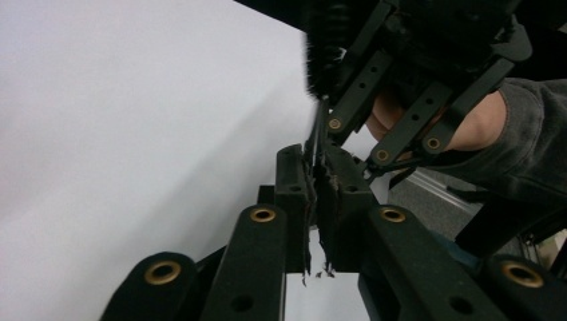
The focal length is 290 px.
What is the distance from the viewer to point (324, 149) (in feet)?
0.347

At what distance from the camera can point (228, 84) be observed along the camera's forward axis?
0.343 meters

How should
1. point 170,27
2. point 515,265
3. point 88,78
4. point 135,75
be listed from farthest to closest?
point 170,27, point 135,75, point 88,78, point 515,265

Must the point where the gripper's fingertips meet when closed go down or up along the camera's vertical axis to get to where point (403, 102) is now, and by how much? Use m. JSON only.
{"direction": "up", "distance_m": 0.041}

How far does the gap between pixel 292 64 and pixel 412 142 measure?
317 millimetres

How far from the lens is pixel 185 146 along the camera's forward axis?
0.861ft

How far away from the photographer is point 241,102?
12.91 inches

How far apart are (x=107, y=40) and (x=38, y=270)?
0.271 meters

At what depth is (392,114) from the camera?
0.174 meters

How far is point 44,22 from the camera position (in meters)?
0.327

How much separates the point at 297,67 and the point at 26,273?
1.190 ft

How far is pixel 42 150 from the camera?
0.721 ft

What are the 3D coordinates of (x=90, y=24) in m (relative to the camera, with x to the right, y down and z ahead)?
(-0.233, -0.164, 0.347)

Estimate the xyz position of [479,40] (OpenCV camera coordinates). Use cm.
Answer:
(8.9, -5.5, 13.1)

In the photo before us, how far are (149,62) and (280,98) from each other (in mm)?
156

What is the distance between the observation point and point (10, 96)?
0.245 m

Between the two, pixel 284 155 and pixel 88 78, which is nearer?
pixel 284 155

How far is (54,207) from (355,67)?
21.2 cm

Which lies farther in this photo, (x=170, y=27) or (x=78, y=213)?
(x=170, y=27)

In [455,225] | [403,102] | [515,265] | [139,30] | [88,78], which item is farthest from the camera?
[455,225]

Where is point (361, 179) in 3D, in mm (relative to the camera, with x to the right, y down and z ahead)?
(23, 6, 86)

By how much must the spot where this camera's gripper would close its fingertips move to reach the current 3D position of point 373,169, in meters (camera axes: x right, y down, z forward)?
(0.033, -0.003, 0.025)

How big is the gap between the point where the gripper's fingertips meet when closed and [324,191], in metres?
0.020

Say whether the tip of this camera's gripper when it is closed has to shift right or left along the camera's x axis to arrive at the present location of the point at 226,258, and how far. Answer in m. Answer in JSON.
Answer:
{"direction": "left", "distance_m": 0.021}

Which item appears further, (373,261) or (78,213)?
(78,213)

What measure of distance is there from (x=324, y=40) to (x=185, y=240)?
0.572ft

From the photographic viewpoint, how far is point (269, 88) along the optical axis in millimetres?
362
